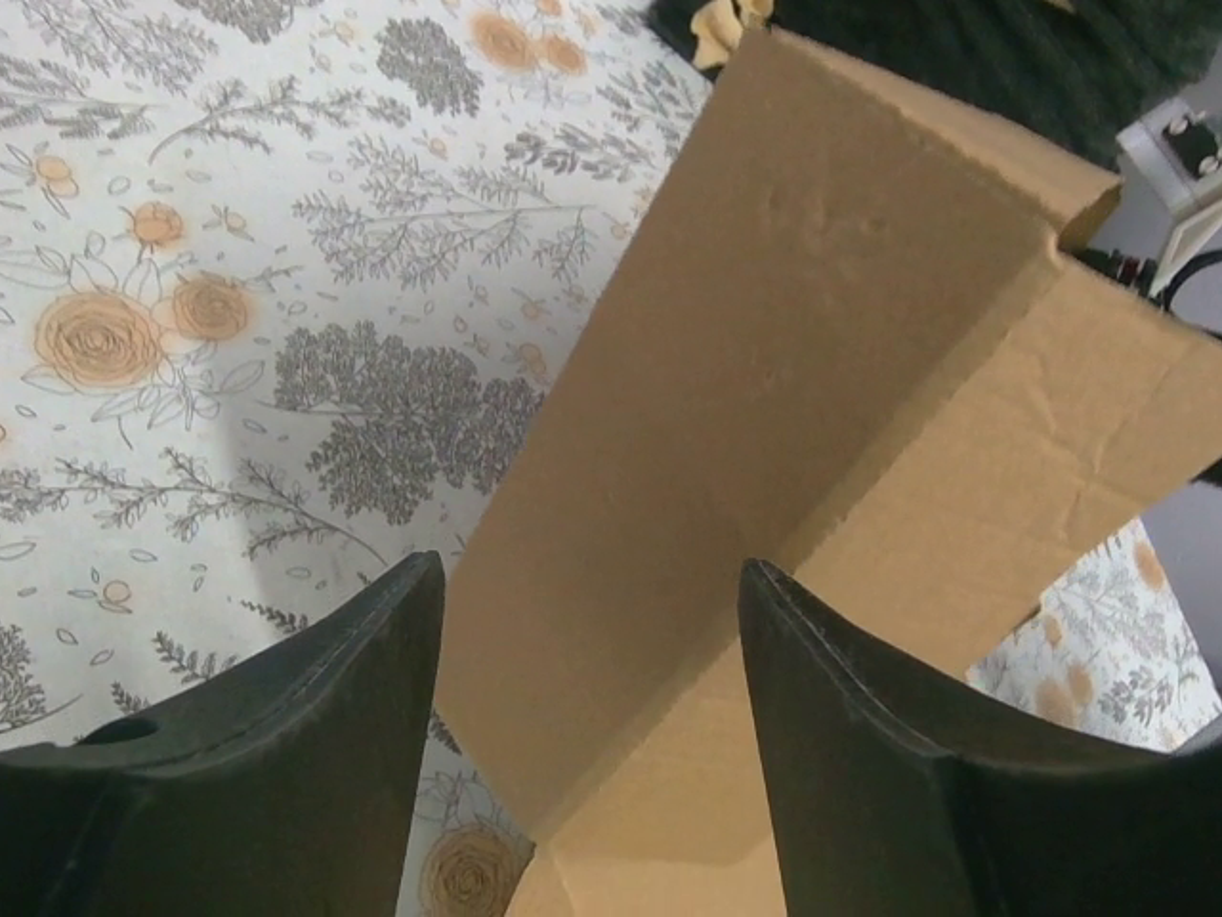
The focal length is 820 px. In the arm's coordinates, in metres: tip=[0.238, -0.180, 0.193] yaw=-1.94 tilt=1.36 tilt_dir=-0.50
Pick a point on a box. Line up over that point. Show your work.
Box: at (869, 400)
Spot straight below the gripper: (327, 713)
Offset right in the picture ~ 0.025 m
Offset up in the picture ~ 0.021 m
Picture right, in the arm's axes = (cos(yaw), sin(yaw)) = (cos(-1.94), sin(-1.94)) = (-0.361, -0.933)
Picture up, in the arm's axes = (-sin(yaw), cos(yaw)) = (0.933, -0.361)
Move = offset right * picture right + offset up * picture up = 0.025 * (-0.361, -0.933) + 0.021 * (0.933, -0.361) = (0.011, -0.031) m
Goal = tip + move = (0.238, -0.180) + (0.011, -0.031) = (0.249, -0.211) m
Length of the move = sqrt(0.011**2 + (-0.031)**2) = 0.033 m
Lined up already (within 0.02 m)? 0.033 >= 0.02, so no
